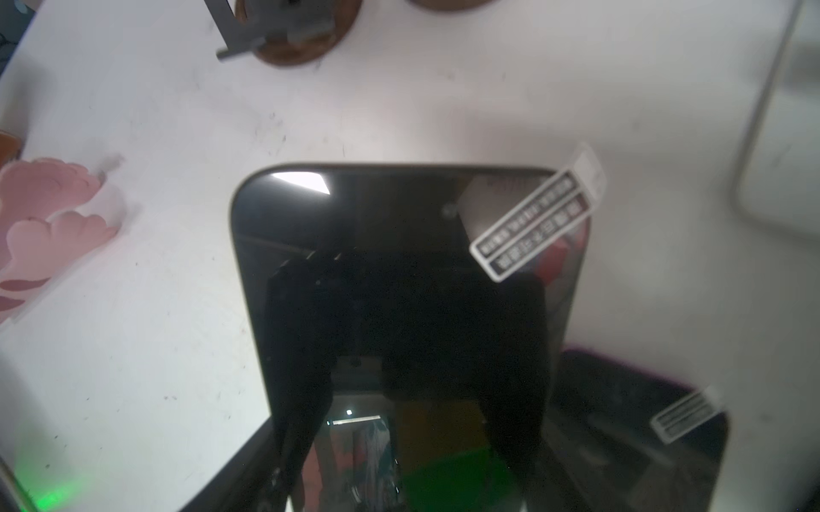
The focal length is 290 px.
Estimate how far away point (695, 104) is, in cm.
14.3
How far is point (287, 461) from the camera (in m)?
0.07
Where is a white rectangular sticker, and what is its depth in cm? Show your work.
Position in the image: (696, 408)
Opposite edges: (656, 433), (717, 395)
Span in pixels = √((717 − 656)² + (433 − 395)²) = 72 px
True span ≈ 3.0 cm
Depth = focal length × true span ÷ span in pixels = 290 × 3.0 ÷ 72 = 12.1 cm
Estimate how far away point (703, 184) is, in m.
0.14
